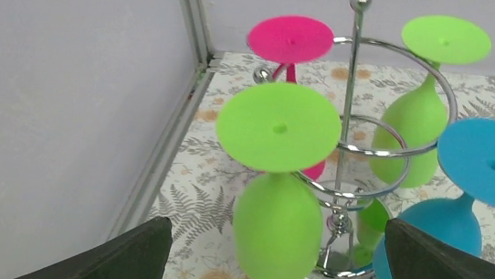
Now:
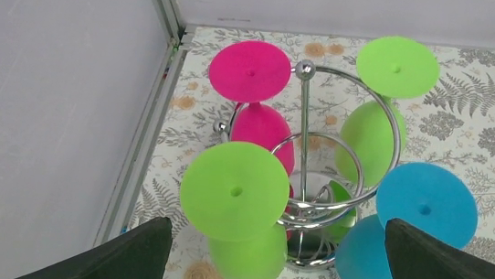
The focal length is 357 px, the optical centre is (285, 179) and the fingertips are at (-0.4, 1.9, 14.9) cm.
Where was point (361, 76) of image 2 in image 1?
[407, 45]
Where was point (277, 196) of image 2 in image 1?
[326, 132]
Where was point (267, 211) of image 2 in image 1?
[314, 147]
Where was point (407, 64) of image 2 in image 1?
[456, 39]
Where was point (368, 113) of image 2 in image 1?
[410, 100]
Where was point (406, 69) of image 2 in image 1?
[455, 44]
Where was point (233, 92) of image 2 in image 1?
[274, 55]
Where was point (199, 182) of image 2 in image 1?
[237, 119]
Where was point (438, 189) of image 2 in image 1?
out of view
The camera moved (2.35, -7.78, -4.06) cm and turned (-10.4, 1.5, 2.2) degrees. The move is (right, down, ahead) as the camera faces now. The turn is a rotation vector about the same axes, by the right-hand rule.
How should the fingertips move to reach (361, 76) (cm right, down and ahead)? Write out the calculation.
Match in image 1: (407, 45)
Lens distortion: small
Corrected for the turn = (407, 45) rotated by (10.4, -1.5, -2.2) degrees = (400, -39)
Shift in y = -39 − 76 = -115 px
Pixels from centre = -39 − 179 = -218 px
Depth = (focal length × move down − pixels from centre × move ahead) / shift = (357 × (-7.78) − (-218) × (-4.06)) / (-115) = (-2777.46 − 885.08) / (-115) = -3662.54 / (-115) = 31.8 cm
Right of the camera = (x − centre x) × depth / focal length = (361 − 285) × 31.8 / 357 = 6.8 cm
Down from the camera = (y − centre y) × depth / focal length = (76 − 179) × 31.8 / 357 = -9.2 cm
From the fingertips = (right, down, depth) − fingertips = (6.8, -9.2, 31.8) − (-0.4, 1.9, 14.9) = (7.2, -11.1, 16.9) cm
Between the fingers? no
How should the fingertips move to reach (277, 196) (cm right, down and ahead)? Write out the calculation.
Match in image 1: (326, 132)
Lens distortion: small
Corrected for the turn = (326, 132) rotated by (10.4, -1.5, -2.2) degrees = (315, 62)
Shift in y = 62 − 196 = -134 px
Pixels from centre = 62 − 179 = -117 px
Depth = (focal length × move down − pixels from centre × move ahead) / shift = (357 × (-7.78) − (-117) × (-4.06)) / (-134) = (-2777.46 − 475.02) / (-134) = -3252.48 / (-134) = 24.3 cm
Right of the camera = (x − centre x) × depth / focal length = (277 − 285) × 24.3 / 357 = -0.5 cm
Down from the camera = (y − centre y) × depth / focal length = (196 − 179) × 24.3 / 357 = 1.2 cm
From the fingertips = (right, down, depth) − fingertips = (-0.5, 1.2, 24.3) − (-0.4, 1.9, 14.9) = (-0.1, -0.7, 9.4) cm
Between the fingers? no
